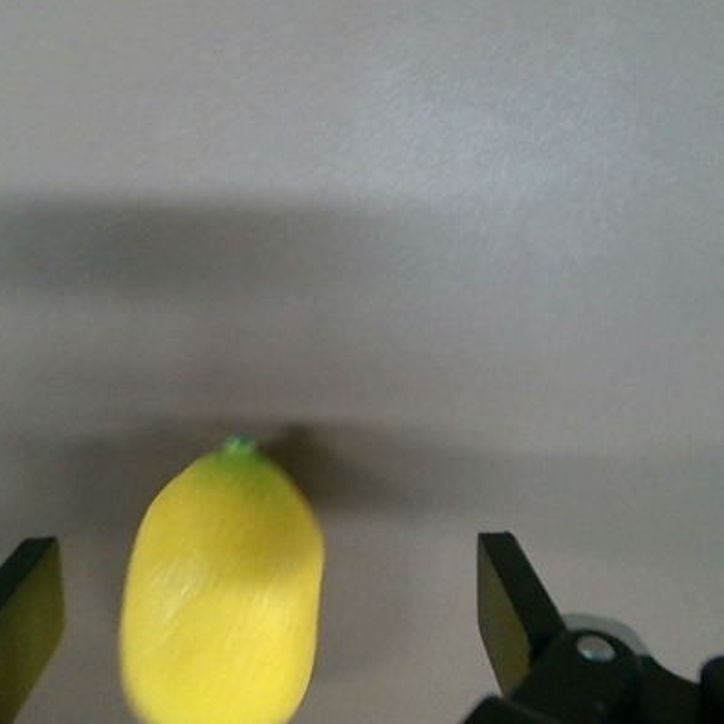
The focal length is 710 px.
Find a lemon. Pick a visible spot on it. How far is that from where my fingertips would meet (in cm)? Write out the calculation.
Where the fingertips would meet: at (271, 545), depth ≈ 16.4 cm
Lemon: at (217, 633), depth ≈ 18.8 cm
Forward = object depth - fingertip depth = 18.8 - 16.4 = 2.4 cm
Right of the fingertips ≈ -1.6 cm
Down from the fingertips ≈ 3.2 cm
Distance = sqrt(forward^2 + right^2 + down^2) = sqrt(2.4^2 + (-1.6)^2 + 3.2^2) = 4.3 cm
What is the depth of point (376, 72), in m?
0.225
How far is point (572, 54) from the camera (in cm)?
22.3
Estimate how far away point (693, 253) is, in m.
0.229
